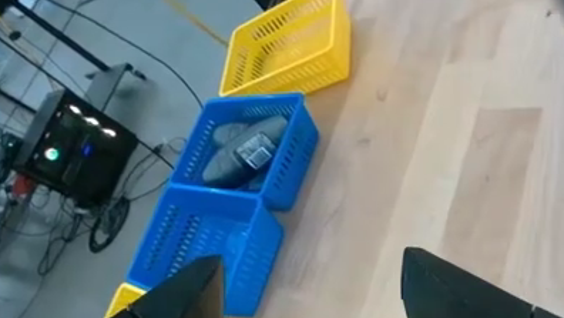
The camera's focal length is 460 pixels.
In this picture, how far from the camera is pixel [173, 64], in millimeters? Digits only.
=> 2838
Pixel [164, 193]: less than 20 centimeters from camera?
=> No
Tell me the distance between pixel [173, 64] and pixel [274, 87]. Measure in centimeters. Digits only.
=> 246.8
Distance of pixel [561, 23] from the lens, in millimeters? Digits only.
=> 382
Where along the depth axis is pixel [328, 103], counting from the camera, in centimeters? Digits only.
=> 50.5
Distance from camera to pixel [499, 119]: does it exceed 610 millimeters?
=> No
